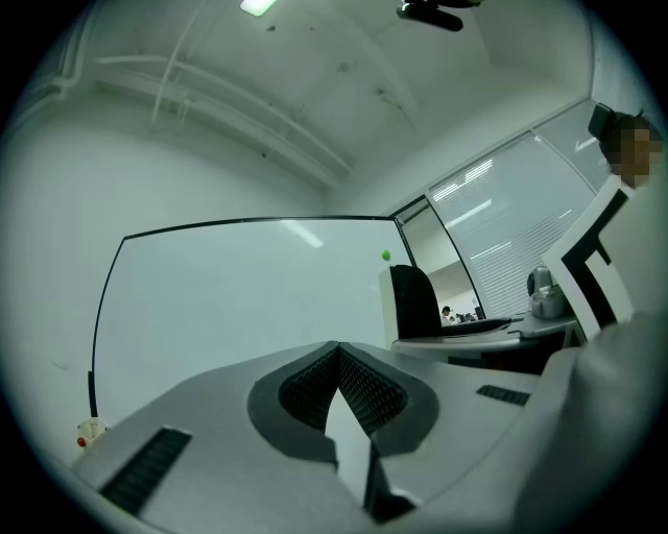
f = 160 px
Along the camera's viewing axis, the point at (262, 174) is 68in out.
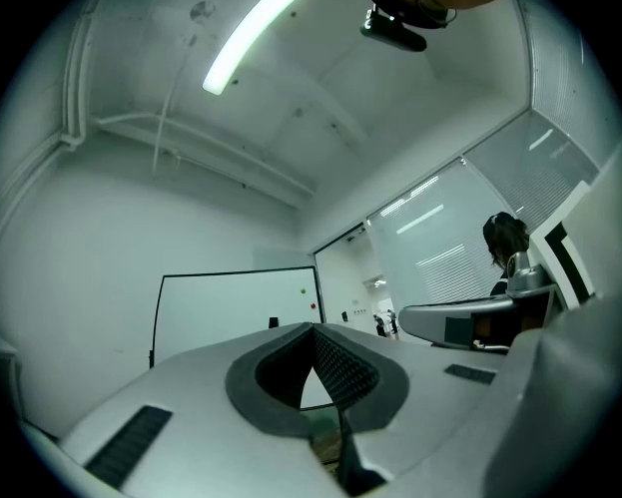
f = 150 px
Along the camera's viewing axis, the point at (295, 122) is 70in out.
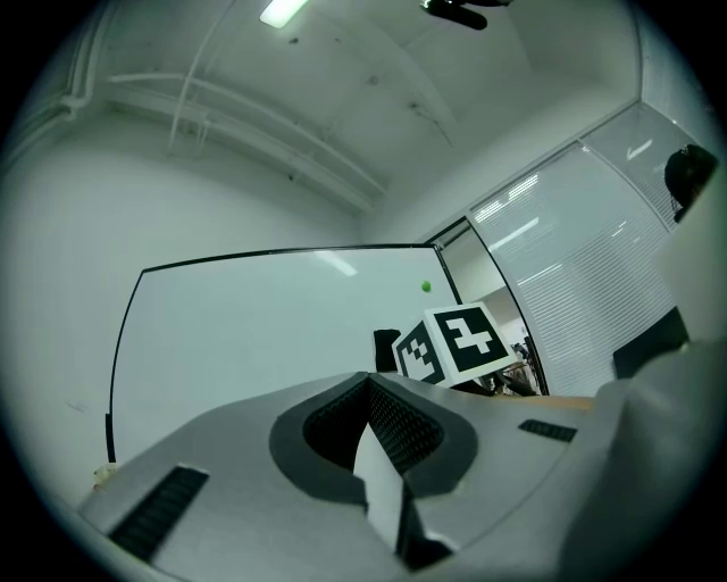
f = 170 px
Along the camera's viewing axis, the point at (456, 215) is 55in out.
